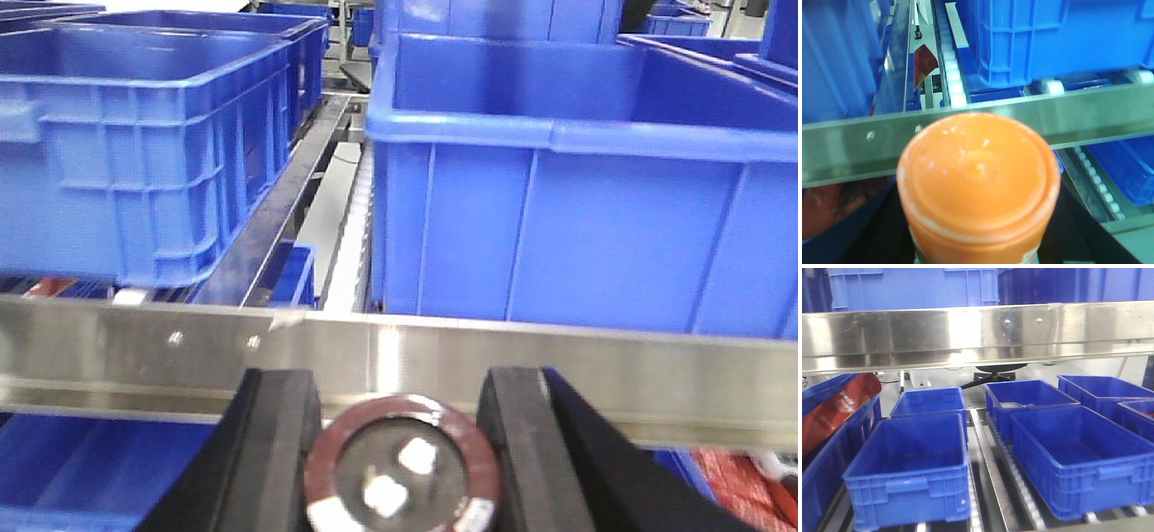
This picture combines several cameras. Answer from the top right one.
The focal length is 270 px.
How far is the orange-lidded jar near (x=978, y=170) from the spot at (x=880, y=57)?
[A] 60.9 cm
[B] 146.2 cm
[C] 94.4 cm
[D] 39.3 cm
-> D
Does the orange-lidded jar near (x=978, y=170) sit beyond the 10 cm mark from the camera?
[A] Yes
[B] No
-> B
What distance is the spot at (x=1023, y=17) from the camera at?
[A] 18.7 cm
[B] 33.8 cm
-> B
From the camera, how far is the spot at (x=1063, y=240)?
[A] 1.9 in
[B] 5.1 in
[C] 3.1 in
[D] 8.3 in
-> C
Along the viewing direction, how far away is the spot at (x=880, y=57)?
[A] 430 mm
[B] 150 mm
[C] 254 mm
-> A
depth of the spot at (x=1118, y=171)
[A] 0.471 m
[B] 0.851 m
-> B
